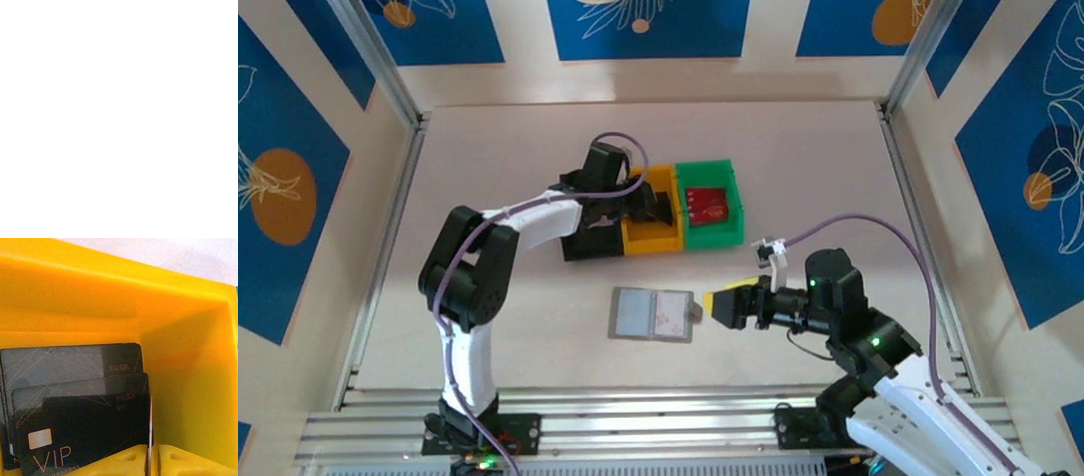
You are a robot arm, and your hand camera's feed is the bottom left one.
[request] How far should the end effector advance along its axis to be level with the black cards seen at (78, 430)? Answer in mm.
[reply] 34 millimeters.
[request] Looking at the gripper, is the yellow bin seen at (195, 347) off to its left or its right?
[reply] The yellow bin seen at (195, 347)? right.
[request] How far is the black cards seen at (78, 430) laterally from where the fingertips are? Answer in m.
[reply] Best guess: 0.041 meters to the left.
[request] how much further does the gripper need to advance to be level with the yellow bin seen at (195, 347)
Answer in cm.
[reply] 5.0 centimeters ahead.
